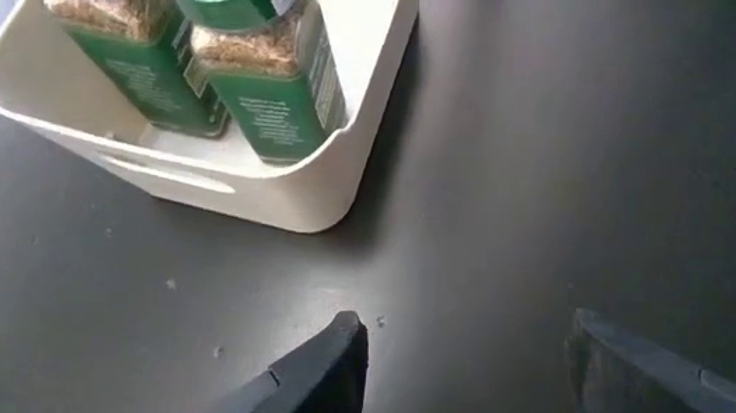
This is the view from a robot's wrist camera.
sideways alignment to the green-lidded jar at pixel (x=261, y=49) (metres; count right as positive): -0.07
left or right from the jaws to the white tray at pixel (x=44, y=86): left
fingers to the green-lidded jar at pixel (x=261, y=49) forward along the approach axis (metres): 0.08
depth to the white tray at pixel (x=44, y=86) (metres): 0.19
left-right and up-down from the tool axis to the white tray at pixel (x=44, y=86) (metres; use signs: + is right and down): -0.17, -0.06
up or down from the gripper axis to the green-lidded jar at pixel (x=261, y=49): up
